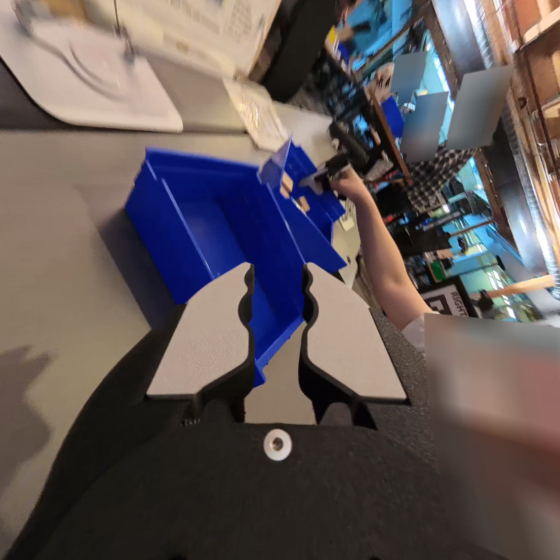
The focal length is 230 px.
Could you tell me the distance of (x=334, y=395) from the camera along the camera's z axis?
0.067 meters

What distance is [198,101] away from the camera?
0.508 metres

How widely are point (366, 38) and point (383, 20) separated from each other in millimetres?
520

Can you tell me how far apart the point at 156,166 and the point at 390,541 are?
329 mm

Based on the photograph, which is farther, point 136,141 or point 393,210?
point 393,210

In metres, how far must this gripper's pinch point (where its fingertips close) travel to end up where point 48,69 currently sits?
0.398

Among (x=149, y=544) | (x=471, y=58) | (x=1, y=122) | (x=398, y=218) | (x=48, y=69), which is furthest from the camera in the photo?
(x=471, y=58)

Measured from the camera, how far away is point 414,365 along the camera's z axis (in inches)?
2.83

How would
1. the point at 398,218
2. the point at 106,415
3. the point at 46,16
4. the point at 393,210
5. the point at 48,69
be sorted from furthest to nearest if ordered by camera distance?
the point at 398,218 → the point at 393,210 → the point at 48,69 → the point at 46,16 → the point at 106,415

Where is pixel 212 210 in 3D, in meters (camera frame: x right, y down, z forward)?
(-0.125, -0.128, 0.433)

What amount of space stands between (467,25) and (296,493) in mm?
7012

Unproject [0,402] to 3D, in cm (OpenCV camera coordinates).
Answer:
(-21.6, 9.5, 18.2)

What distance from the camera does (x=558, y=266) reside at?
15.878ft

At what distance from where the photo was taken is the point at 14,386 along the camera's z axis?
0.190 meters

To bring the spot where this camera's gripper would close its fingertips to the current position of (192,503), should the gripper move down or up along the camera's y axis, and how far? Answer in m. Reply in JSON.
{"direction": "down", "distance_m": 0.047}

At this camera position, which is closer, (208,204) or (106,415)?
(106,415)

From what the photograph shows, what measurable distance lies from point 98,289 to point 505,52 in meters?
6.731

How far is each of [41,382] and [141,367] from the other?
0.724 ft

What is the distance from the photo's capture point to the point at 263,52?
268.7cm

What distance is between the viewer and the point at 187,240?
25.2 centimetres

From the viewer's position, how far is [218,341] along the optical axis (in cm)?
7.8

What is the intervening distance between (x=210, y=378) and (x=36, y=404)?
0.776ft

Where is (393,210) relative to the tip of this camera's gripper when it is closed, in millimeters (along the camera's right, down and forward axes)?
(1094, -662, 2117)

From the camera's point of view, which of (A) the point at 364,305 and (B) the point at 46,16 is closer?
(A) the point at 364,305

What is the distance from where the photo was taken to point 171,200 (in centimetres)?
24.5

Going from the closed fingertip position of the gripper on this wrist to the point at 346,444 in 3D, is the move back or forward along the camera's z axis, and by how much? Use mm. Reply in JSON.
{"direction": "back", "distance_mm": 95}

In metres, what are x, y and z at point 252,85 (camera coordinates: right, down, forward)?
(-0.089, -0.634, 0.764)
